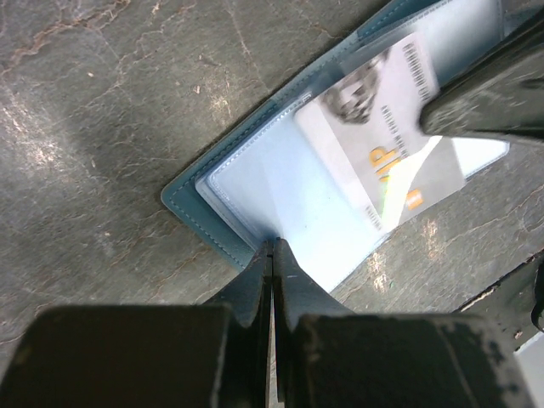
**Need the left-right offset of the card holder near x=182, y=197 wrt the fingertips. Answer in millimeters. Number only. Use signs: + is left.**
35

